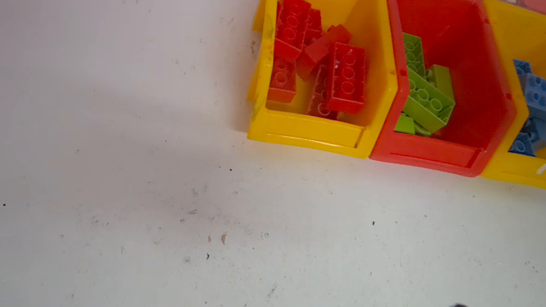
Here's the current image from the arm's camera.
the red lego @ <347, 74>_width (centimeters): 4
